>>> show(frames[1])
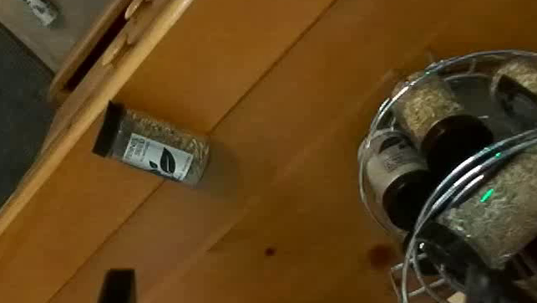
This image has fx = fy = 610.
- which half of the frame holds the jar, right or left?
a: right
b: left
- b
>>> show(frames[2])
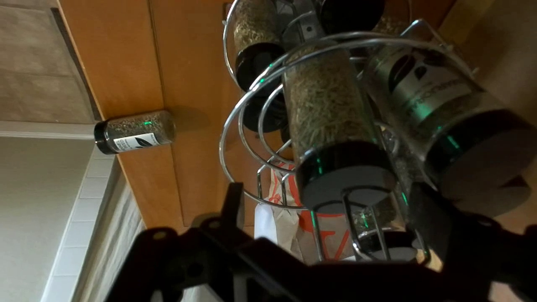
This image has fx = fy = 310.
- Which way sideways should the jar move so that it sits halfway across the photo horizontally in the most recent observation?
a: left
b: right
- b
